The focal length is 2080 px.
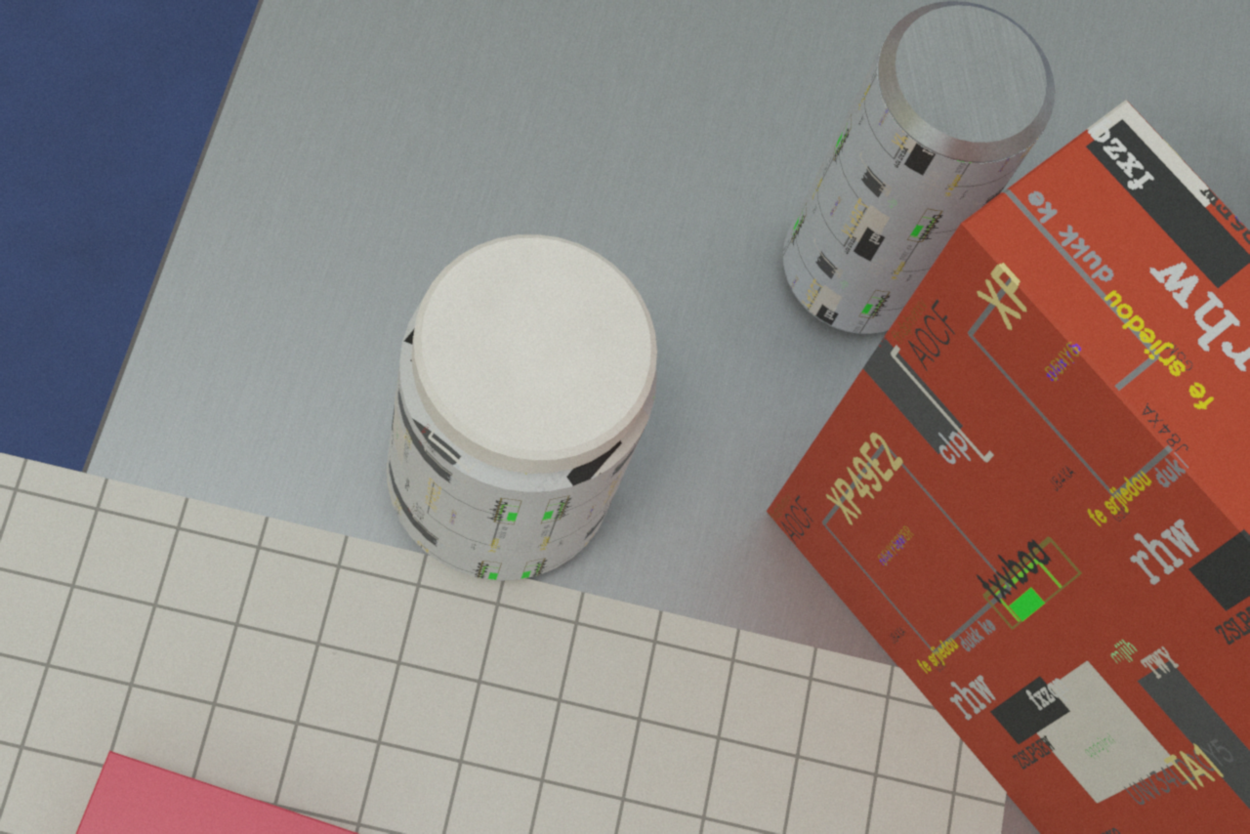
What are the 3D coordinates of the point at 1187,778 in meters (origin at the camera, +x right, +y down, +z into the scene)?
(0.151, 0.097, 0.557)

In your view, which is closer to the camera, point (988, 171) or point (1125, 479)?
point (1125, 479)

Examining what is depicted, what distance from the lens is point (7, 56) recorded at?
1619mm

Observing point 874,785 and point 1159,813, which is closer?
point 1159,813

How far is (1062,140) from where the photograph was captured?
29.66 inches

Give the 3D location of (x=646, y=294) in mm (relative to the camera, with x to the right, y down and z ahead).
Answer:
(7, -42, 707)

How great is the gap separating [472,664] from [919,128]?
0.215 metres

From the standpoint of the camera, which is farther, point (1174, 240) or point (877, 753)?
point (877, 753)

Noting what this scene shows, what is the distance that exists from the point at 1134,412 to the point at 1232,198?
31.1cm

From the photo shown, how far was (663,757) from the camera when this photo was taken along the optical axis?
0.649m

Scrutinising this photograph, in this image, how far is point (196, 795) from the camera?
0.597 m

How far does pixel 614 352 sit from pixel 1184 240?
15.9 cm

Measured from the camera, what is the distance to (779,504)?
67.1 centimetres

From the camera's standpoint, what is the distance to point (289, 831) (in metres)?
0.597

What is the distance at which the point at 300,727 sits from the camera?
25.02 inches

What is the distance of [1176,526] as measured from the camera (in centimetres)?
48.8

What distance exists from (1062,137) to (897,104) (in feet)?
0.591
